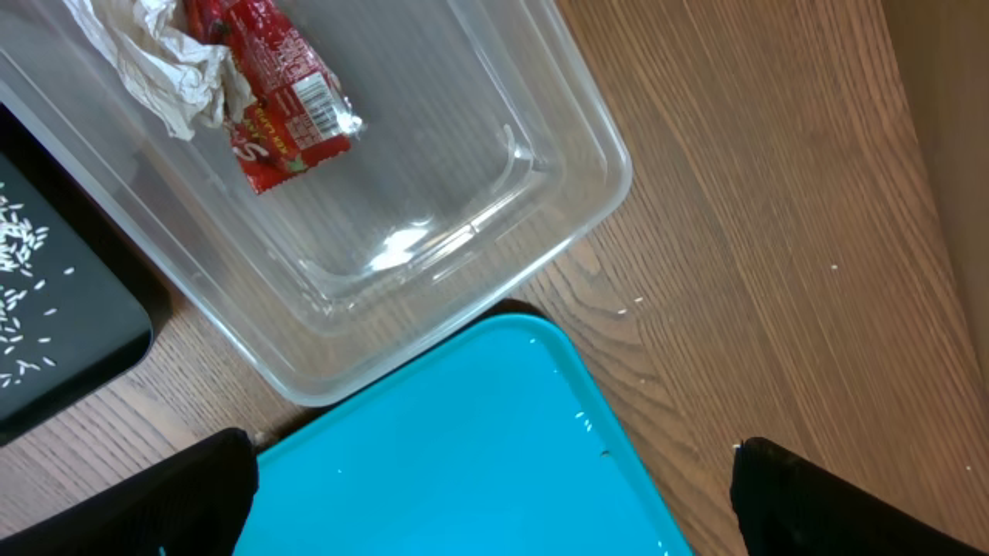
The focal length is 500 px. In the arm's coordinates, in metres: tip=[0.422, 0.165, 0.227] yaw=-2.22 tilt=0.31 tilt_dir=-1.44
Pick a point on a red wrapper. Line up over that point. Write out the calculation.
Red wrapper: pixel (297, 125)
Spot straight below the gripper: (414, 246)
Error right in the picture ≈ -0.060 m
Error up in the picture ≈ 0.071 m
Picture right, in the arm's axes = (cos(yaw), sin(yaw)) = (cos(-2.22), sin(-2.22)) = (-0.605, -0.797)
Picture up, in the arm's axes = (-sin(yaw), cos(yaw)) = (0.797, -0.605)
Move = error right * picture right + error up * picture up = -0.060 * (-0.605, -0.797) + 0.071 * (0.797, -0.605) = (0.093, 0.005) m
New position = tip + move = (0.422, 0.165) + (0.093, 0.005) = (0.515, 0.170) m
Length of the move = sqrt(0.093^2 + 0.005^2) = 0.093 m
Lined up to begin with (within 0.02 m)? 0.093 >= 0.02, so no
